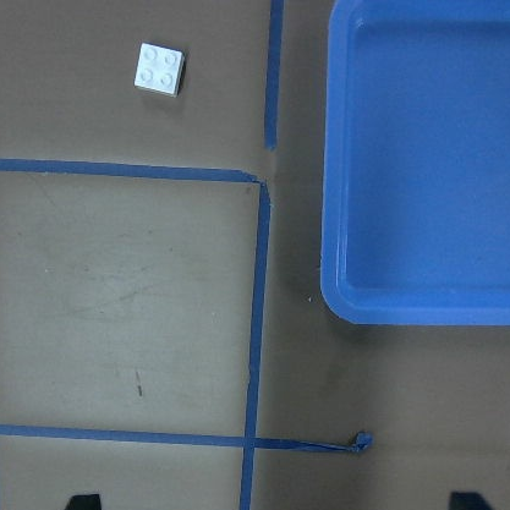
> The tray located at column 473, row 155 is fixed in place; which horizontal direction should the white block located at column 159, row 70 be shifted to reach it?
Right.
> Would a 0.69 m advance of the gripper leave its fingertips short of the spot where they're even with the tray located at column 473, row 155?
No.
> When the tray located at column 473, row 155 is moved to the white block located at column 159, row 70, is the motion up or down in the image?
Up.
